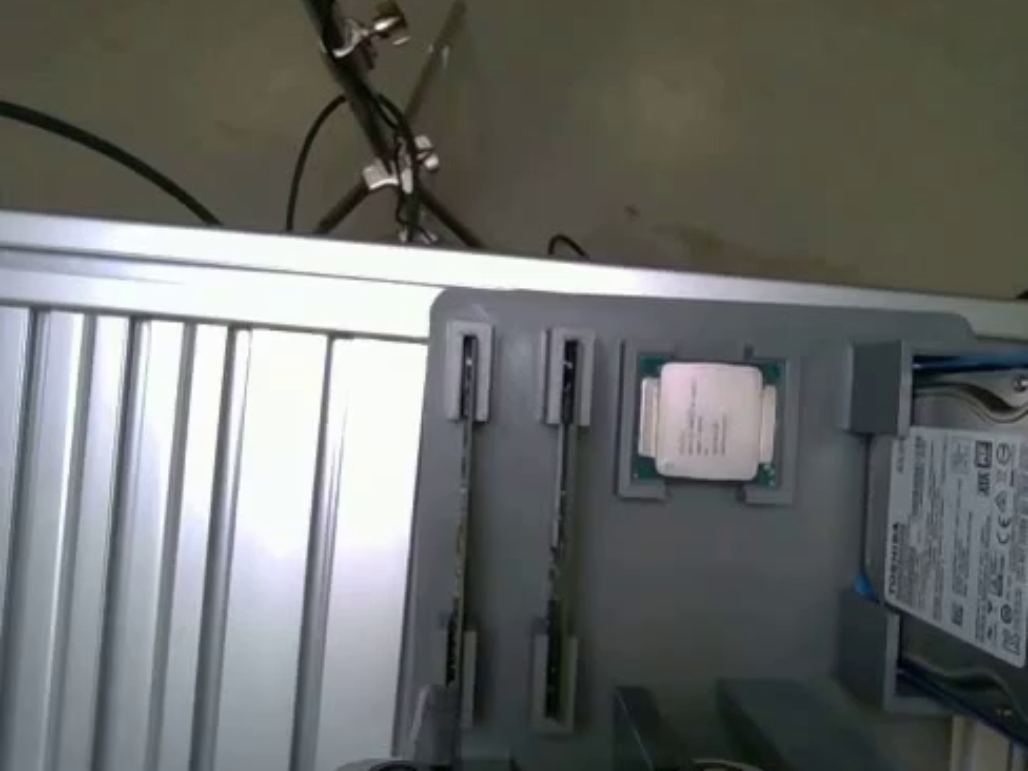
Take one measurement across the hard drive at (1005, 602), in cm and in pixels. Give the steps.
Physical span: about 10.1 cm
Opposite edges: (1005, 371), (1005, 732)
Span in pixels = 732 - 371 = 361 px
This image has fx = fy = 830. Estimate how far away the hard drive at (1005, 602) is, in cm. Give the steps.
Distance from the camera = focal length * physical span / span in pixels = 830 * 10.1 / 361 = 23.2 cm
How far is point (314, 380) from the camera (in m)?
0.326
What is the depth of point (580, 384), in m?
0.292
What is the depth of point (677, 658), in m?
0.314
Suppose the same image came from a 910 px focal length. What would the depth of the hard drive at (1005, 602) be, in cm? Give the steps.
Distance from the camera = focal length * physical span / span in pixels = 910 * 10.1 / 361 = 25.5 cm
